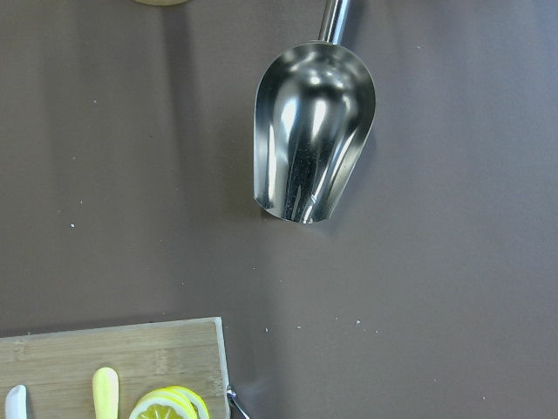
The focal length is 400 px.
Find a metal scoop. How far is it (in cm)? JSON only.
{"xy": [316, 95], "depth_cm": 33.1}
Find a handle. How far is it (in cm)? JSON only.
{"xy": [337, 17], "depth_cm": 31.4}
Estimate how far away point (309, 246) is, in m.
0.358
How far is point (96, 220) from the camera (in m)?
0.378
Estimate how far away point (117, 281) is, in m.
0.374
